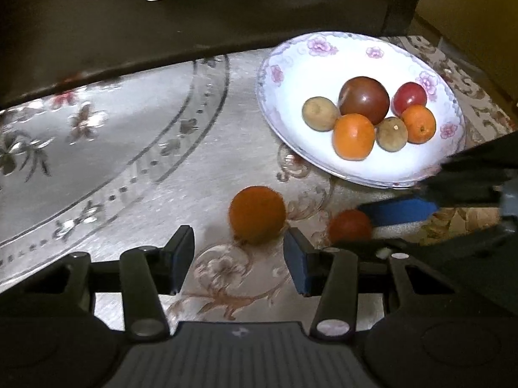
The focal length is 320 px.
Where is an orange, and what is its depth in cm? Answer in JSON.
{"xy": [353, 138], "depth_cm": 21.0}
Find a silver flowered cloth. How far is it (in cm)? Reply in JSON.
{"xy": [100, 169], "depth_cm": 23.0}
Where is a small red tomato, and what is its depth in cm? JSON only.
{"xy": [350, 224], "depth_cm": 17.2}
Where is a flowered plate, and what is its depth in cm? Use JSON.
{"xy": [308, 65], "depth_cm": 28.5}
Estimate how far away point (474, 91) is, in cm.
29.2
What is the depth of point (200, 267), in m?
0.187
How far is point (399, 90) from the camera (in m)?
0.246
